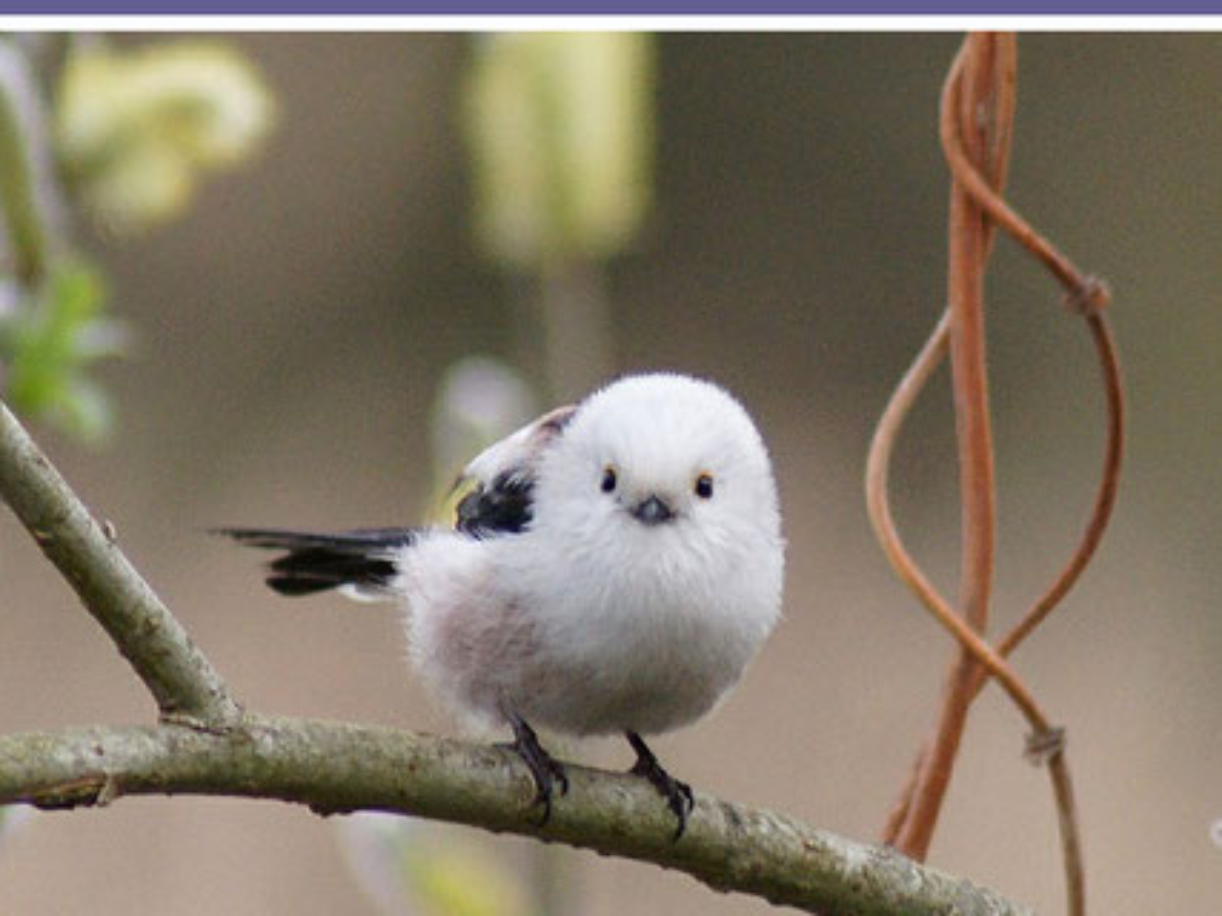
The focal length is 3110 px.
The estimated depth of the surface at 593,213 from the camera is 17.1 in.
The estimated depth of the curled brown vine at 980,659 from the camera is 17.0 in.
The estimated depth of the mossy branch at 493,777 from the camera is 16.6 in.
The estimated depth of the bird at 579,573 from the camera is 18.6 in.
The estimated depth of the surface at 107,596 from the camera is 15.4 in.
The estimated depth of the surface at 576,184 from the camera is 17.0 in.
